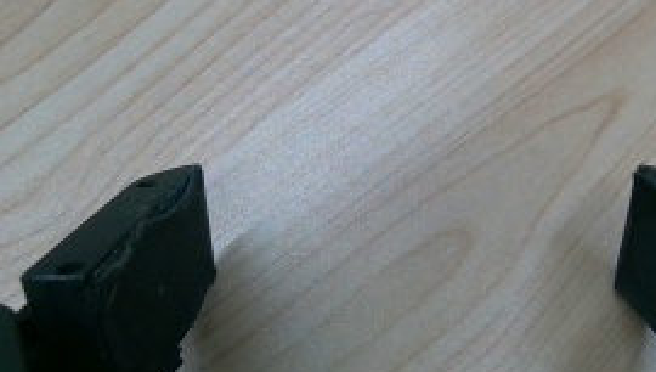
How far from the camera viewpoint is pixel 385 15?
130 mm

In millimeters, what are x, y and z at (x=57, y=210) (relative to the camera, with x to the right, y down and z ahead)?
(-55, 5, 113)

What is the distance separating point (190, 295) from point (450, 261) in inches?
1.90

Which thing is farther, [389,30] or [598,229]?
[389,30]

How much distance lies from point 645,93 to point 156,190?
10.5 centimetres

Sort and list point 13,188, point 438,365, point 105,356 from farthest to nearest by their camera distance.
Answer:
point 13,188 → point 438,365 → point 105,356

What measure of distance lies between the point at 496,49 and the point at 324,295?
0.231 ft

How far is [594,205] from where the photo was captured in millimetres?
103

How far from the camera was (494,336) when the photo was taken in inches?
3.69

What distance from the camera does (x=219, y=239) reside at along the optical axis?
10.8 centimetres

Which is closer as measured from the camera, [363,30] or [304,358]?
[304,358]

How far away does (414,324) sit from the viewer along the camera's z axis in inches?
3.79

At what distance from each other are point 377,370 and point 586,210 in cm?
5.3

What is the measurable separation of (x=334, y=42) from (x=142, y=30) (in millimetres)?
47

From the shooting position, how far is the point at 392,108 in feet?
0.387

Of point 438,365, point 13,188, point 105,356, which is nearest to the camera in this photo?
point 105,356

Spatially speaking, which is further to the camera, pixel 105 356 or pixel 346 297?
pixel 346 297

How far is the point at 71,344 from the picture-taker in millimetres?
65

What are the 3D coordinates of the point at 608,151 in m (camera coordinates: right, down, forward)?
(0.061, -0.007, 0.109)

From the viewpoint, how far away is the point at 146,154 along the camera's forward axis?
0.118 meters

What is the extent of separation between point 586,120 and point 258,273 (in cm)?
7.8

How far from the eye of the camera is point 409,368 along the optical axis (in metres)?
0.093

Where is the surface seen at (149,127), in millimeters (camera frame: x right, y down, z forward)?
(-39, -13, 121)
